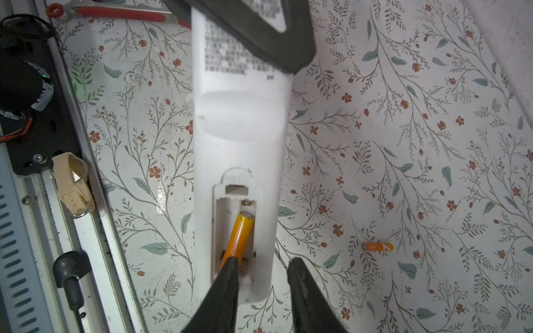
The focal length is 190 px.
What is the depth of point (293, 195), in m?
0.28
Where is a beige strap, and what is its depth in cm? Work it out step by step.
Pixel: (71, 168)
Opposite edges: (67, 152), (79, 216)
Size in the image = sqrt((79 - 67)^2 + (216 - 152)^2) = 65 px
True size: about 7.6 cm
Depth = focal length * true size / size in the image = 190 * 7.6 / 65 = 22.2 cm
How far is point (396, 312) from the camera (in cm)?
26.8
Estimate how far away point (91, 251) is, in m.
0.23
